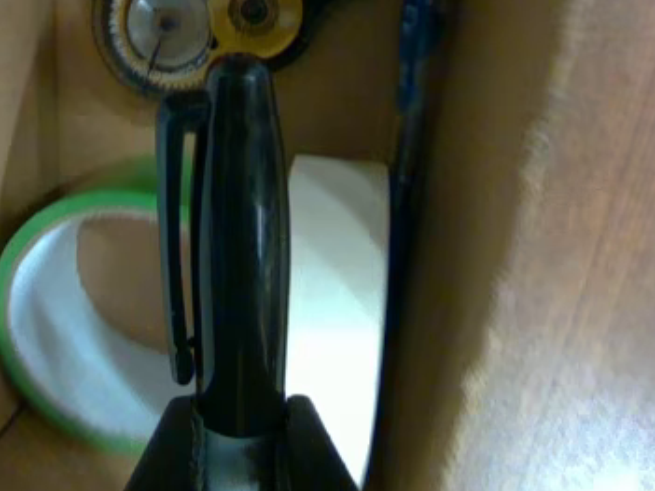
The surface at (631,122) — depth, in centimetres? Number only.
20

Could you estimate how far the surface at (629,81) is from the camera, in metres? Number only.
0.20

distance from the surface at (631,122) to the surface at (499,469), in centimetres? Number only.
14

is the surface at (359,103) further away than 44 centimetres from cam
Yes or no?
No

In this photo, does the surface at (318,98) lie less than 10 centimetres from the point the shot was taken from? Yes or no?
No

